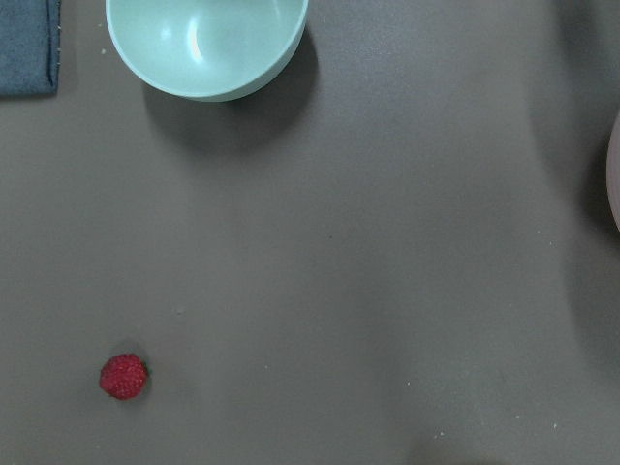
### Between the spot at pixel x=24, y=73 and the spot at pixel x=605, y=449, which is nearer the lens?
spot at pixel x=605, y=449

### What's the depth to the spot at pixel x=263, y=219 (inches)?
12.9

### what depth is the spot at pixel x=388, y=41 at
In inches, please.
12.6

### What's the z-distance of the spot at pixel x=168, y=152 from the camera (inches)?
13.4

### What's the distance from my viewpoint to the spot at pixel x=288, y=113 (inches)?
12.9

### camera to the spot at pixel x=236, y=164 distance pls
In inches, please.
13.1

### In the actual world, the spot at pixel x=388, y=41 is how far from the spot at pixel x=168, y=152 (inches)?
7.2

